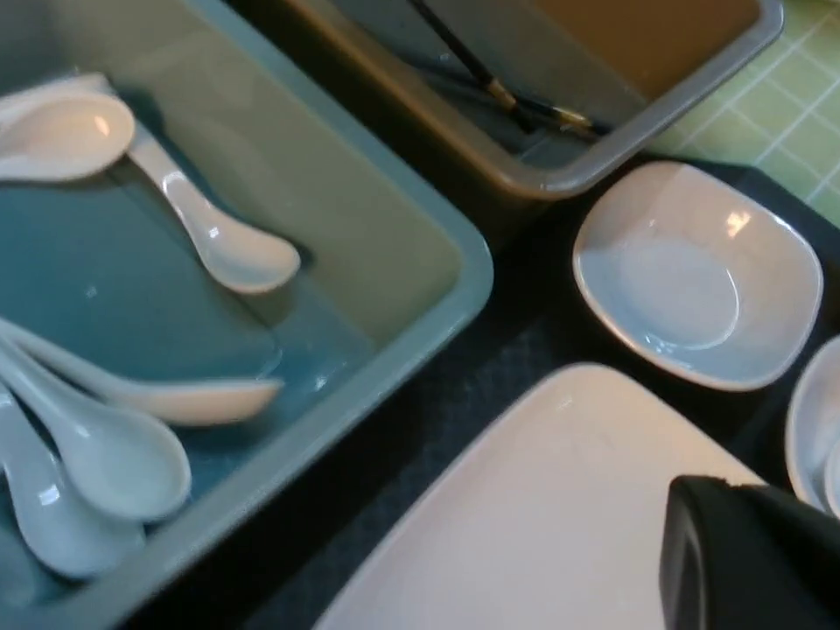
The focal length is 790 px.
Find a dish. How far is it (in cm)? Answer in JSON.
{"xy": [696, 269], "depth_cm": 43.4}
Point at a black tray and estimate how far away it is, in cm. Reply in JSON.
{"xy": [269, 580], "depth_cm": 31.8}
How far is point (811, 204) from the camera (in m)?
0.487
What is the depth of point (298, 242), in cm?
37.7
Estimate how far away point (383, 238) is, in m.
0.335
